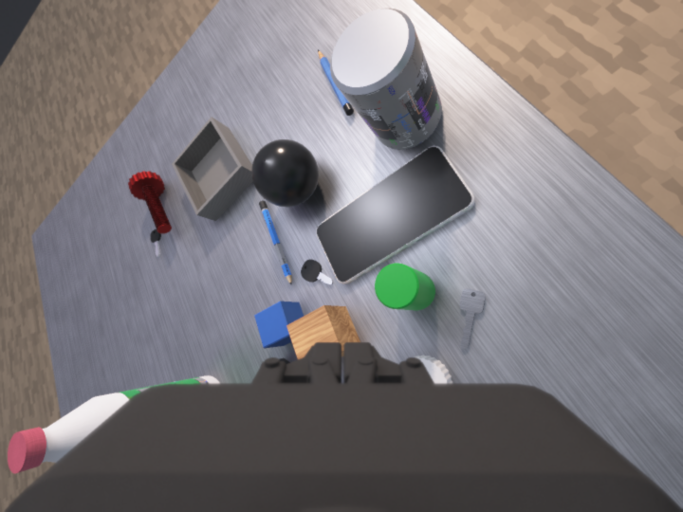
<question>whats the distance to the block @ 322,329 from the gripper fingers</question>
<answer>Right now, the block @ 322,329 is 20 centimeters from the gripper tips.</answer>
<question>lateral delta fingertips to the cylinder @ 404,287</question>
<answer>Relative to the jaws, the side-to-side position of the cylinder @ 404,287 is 5 centimeters to the right.</answer>
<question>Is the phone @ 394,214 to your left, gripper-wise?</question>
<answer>no</answer>
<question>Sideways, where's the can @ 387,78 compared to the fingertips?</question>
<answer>The sideways correction needed to align the end effector with the can @ 387,78 is 3 centimeters to the right.</answer>
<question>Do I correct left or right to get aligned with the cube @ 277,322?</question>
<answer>Aligning the TCP with the cube @ 277,322 requires a shift to the left.</answer>
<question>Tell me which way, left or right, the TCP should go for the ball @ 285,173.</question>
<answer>The lateral correction needed for the ball @ 285,173 is to the left.</answer>
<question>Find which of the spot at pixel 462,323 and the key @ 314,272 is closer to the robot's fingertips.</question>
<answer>The fingertips lie closer to one of the spot at pixel 462,323 and the key @ 314,272: the spot at pixel 462,323.</answer>
